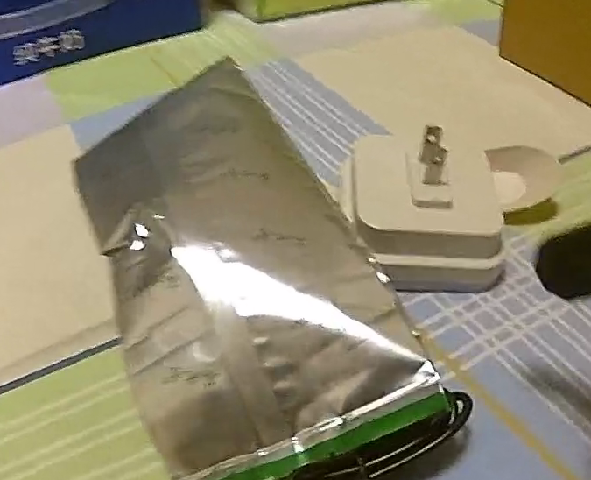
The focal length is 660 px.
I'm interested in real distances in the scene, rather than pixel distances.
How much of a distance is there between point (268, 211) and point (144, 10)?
0.941 feet

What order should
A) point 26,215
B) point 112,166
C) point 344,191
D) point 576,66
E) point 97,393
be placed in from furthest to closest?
point 576,66
point 26,215
point 344,191
point 112,166
point 97,393

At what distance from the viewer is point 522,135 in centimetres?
33.4

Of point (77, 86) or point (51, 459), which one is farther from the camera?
point (77, 86)

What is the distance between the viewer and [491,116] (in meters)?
0.35

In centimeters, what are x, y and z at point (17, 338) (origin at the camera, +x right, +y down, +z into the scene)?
(-10.3, 3.4, 22.3)

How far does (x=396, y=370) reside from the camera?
0.17m

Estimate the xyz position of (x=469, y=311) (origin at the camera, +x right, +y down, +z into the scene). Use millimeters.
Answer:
(64, 25, 232)

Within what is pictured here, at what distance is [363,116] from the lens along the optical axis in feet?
1.13

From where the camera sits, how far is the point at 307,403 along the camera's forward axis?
168mm

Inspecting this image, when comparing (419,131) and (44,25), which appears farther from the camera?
(44,25)

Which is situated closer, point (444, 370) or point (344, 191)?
point (444, 370)

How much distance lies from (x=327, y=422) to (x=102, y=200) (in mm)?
113

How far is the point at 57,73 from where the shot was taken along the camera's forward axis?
408 mm

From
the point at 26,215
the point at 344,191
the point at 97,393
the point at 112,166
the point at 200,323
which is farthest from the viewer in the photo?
the point at 26,215

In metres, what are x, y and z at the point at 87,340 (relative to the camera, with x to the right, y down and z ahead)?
(-0.074, 0.034, 0.222)

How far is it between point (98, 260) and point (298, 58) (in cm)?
21.5

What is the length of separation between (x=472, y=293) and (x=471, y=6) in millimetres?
345

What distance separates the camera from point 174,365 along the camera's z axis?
17.8 centimetres

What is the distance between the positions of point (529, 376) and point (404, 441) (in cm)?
6.3

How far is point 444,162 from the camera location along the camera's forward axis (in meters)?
0.24

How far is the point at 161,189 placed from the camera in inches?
8.19

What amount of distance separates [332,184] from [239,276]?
4.70 inches
